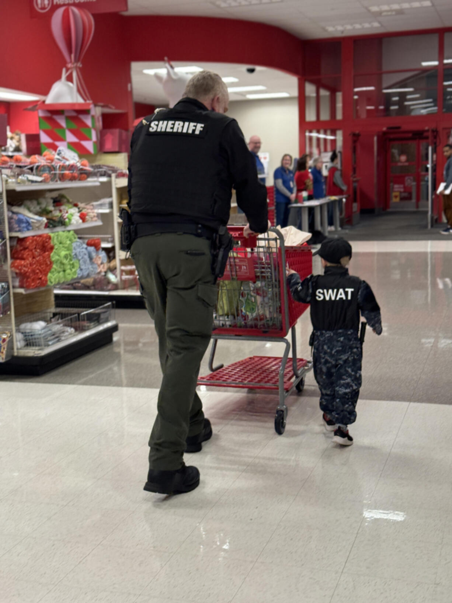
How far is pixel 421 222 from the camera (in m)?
16.7

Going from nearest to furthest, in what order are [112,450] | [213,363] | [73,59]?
1. [112,450]
2. [213,363]
3. [73,59]

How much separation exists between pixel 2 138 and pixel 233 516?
11.2ft

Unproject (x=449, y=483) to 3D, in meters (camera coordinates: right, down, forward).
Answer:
(0.91, 0.74, 2.82)

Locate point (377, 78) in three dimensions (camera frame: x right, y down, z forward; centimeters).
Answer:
(354, -522, 1620)

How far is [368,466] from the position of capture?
9.87 feet

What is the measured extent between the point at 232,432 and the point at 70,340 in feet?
6.27

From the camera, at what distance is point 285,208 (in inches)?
455

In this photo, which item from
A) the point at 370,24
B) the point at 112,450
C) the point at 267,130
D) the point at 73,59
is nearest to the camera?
the point at 112,450

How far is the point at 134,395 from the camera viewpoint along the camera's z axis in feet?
13.5

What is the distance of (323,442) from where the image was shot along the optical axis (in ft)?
10.8

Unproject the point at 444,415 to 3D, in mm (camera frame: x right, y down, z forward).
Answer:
(1138, 594, 3607)

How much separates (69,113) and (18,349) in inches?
134

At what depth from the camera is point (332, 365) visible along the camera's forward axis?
326 cm

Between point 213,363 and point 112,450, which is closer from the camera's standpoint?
point 112,450

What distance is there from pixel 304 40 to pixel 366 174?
490 centimetres

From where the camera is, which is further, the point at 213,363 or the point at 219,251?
the point at 213,363

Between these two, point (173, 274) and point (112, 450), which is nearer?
point (173, 274)

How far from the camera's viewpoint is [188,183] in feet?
8.91

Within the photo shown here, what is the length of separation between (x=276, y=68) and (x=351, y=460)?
1336cm

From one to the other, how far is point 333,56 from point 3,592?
1612 centimetres

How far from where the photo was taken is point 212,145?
2738mm

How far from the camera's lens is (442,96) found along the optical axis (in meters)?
15.6
